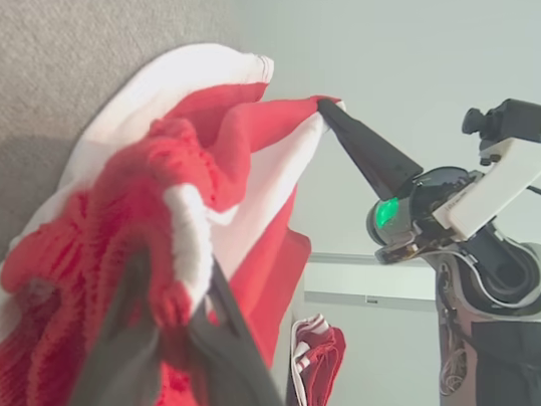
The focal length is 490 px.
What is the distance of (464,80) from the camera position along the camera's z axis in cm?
82.9

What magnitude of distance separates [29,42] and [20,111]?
2.2cm

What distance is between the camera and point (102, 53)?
189 millimetres

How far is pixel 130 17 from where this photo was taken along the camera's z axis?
0.710 ft

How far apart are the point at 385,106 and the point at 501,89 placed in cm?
16.9

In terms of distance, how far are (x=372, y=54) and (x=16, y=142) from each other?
28.23 inches

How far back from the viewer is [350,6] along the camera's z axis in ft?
2.326

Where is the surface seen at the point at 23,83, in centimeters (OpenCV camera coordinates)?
(-7.3, -3.6, 13.8)

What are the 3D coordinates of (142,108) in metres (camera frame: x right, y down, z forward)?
(-0.058, -0.043, 0.219)

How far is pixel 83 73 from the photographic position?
17.4cm

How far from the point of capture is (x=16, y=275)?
12.1 cm

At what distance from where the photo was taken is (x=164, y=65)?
0.809 ft

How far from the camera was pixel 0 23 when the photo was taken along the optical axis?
12.9 cm

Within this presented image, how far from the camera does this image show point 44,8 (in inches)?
5.93

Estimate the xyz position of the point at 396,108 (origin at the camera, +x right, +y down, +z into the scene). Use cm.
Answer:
(20.7, -15.7, 88.2)

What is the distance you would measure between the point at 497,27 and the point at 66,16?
0.708m
